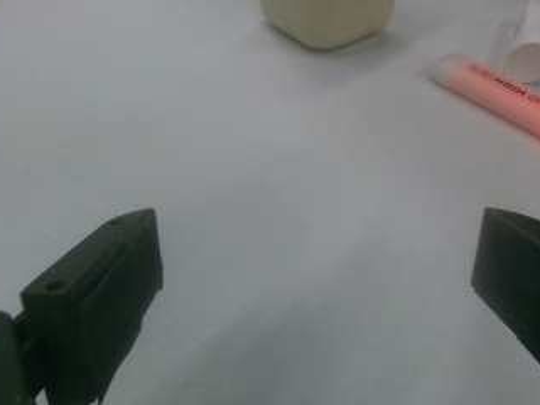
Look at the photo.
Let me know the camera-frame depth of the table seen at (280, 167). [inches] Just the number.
7.5

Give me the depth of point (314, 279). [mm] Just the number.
149

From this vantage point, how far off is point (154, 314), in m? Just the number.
0.141

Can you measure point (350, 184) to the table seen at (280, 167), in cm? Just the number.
3.6

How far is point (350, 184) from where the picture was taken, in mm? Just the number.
182

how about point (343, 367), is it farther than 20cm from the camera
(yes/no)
no

